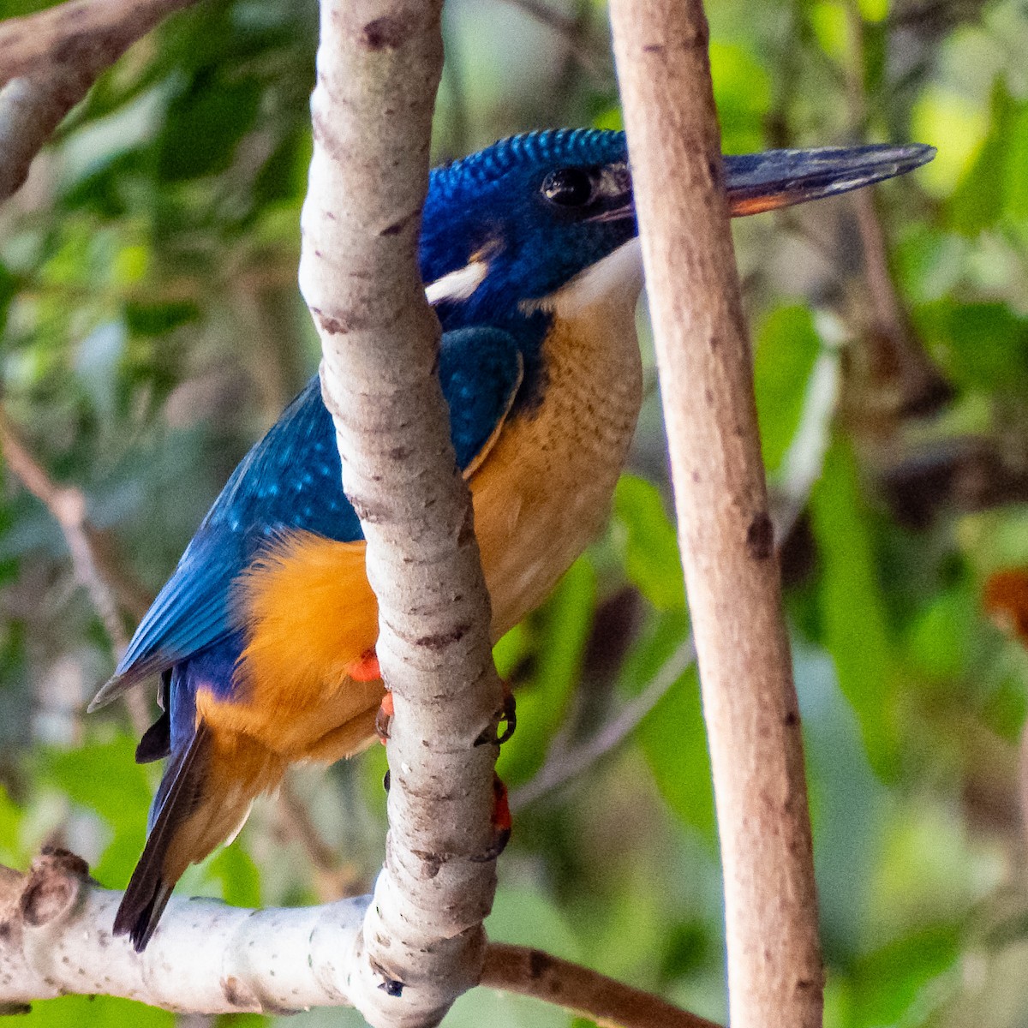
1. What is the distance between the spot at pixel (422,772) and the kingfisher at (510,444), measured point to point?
5.4cm.
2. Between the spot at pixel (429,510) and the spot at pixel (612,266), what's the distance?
8.9cm.
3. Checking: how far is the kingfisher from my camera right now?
26.8cm.
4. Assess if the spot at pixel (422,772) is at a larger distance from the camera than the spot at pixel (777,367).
No.
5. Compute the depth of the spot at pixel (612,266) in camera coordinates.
28.4cm.
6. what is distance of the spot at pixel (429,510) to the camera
20.4cm.
